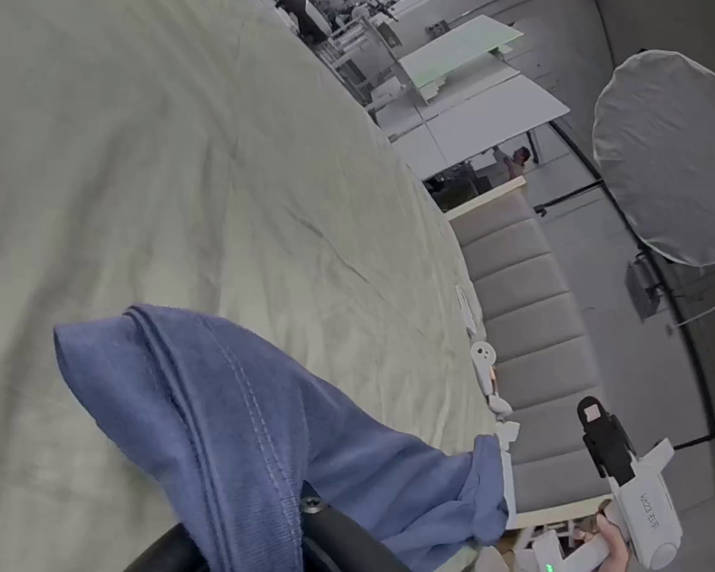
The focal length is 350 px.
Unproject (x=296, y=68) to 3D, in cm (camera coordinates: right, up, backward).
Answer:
(-9.1, 41.3, -58.4)

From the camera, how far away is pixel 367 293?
39.6cm

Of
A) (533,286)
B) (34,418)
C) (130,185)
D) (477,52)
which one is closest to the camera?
(34,418)

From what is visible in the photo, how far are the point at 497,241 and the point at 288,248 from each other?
117.6 cm

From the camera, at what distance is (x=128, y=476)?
0.337 feet

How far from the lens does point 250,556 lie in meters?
0.058

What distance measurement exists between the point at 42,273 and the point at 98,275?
27 mm

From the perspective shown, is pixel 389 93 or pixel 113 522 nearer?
pixel 113 522

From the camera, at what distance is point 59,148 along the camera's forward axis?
12.6 centimetres

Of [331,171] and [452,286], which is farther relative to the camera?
[452,286]

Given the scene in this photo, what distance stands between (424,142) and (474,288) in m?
2.503

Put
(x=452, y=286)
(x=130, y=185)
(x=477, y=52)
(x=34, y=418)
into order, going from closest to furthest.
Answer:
1. (x=34, y=418)
2. (x=130, y=185)
3. (x=452, y=286)
4. (x=477, y=52)

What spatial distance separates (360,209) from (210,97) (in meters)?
0.273

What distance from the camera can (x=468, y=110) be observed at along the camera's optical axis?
318.7 cm

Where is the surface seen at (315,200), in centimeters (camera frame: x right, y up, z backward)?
(-4.3, 9.2, -37.2)

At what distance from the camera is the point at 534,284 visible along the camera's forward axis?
1.148 m

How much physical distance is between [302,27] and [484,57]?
212.9 centimetres

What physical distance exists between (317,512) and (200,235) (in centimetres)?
17.2

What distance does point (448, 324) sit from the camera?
731 millimetres

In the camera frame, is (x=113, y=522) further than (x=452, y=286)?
No

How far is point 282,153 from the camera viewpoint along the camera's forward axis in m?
0.350

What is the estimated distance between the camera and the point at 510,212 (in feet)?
4.302

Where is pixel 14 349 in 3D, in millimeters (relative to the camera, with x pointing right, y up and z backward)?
(-121, -20, -82)
